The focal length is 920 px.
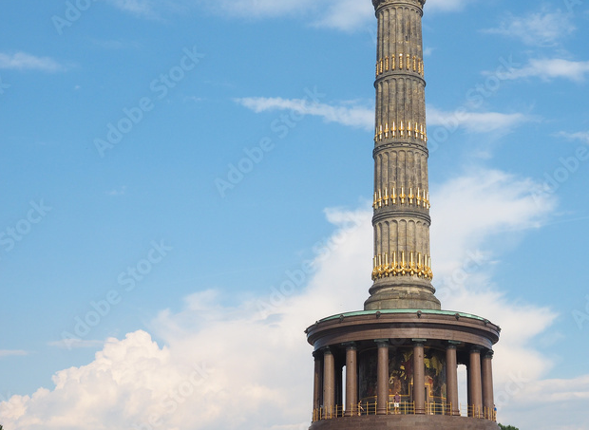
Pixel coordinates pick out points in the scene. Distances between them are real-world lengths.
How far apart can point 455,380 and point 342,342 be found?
397 cm

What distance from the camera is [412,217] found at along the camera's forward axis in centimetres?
3376

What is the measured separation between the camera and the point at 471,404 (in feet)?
102

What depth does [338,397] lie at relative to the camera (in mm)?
33774

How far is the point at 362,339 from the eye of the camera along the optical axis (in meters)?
30.8

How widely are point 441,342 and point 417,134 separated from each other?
834cm

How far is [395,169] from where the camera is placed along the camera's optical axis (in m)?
34.3

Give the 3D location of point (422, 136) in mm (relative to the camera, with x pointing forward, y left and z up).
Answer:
(34829, -4884, 3005)

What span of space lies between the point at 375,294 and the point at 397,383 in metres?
3.74

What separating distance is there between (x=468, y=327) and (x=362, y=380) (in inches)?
164

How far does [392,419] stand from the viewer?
29.1 m

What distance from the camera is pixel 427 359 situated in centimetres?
3122

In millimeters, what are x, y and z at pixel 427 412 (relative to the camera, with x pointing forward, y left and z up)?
(29845, -4323, -6373)

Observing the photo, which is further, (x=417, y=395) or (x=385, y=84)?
(x=385, y=84)

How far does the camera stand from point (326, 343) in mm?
32006

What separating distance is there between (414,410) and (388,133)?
10.7 meters

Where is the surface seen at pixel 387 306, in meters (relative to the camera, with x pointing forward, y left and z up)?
(32.61, -3.29, -3.22)

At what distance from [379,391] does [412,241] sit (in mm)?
6108

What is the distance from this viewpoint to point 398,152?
113 feet
